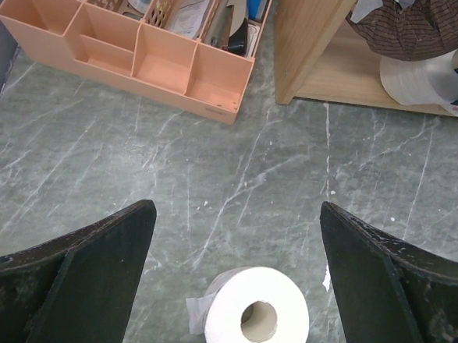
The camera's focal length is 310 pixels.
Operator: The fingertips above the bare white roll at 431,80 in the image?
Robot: no
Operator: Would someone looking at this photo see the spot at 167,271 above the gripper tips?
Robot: no
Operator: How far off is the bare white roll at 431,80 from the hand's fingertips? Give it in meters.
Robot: 0.357
